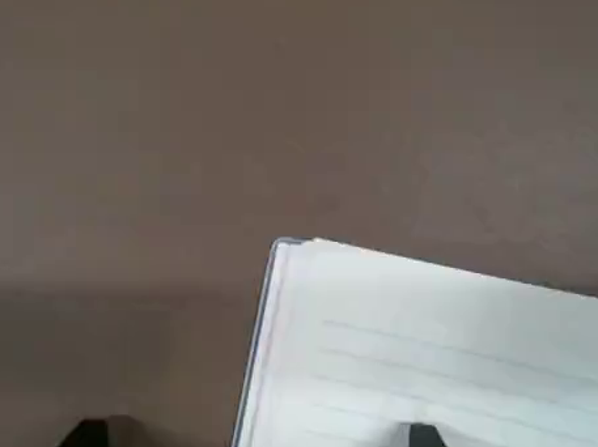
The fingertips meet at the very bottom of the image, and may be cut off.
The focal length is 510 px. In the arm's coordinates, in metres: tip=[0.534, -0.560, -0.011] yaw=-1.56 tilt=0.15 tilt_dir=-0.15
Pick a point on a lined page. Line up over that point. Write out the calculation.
Lined page: pixel (495, 362)
Where the gripper would land: (260, 429)
Error right in the image ≈ 0.065 m
Error up in the image ≈ 0.022 m
Image right, in the arm's axes = (cos(yaw), sin(yaw)) = (cos(-1.56), sin(-1.56)) = (0.011, -1.000)
Image up, in the arm's axes = (-sin(yaw), cos(yaw)) = (1.000, 0.011)
Move = error right × image right + error up × image up = 0.065 × (0.011, -1.000) + 0.022 × (1.000, 0.011) = (0.023, -0.065) m
Target = tip + move = (0.534, -0.560) + (0.023, -0.065) = (0.557, -0.625) m
Distance to move = √(0.023² + (-0.065)²) = 0.069 m
Lined up before moving (within 0.02 m)? 0.069 ≥ 0.02, so no
